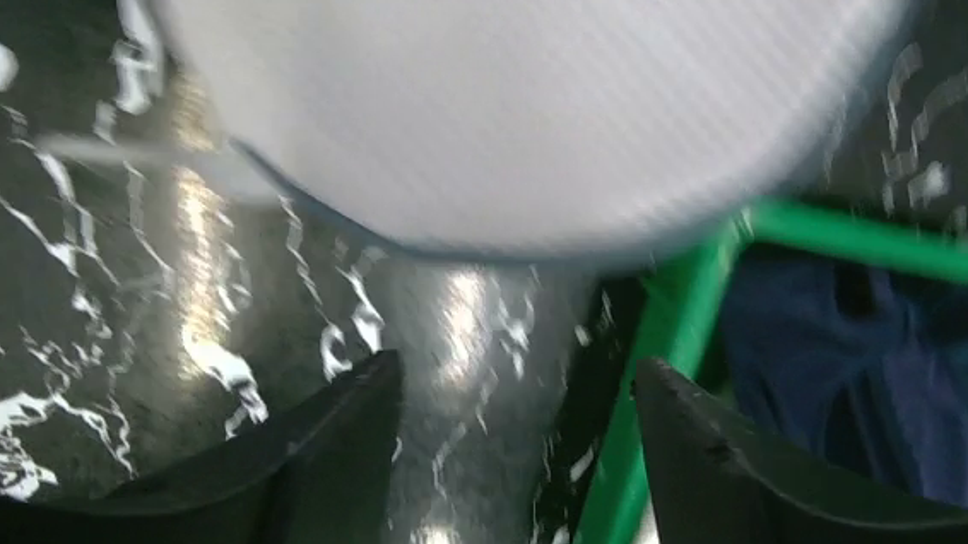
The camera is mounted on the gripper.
- the navy garment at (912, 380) forward distance from tips along the tool axis: 7.5 centimeters
- the navy garment horizontal side vs hand: right
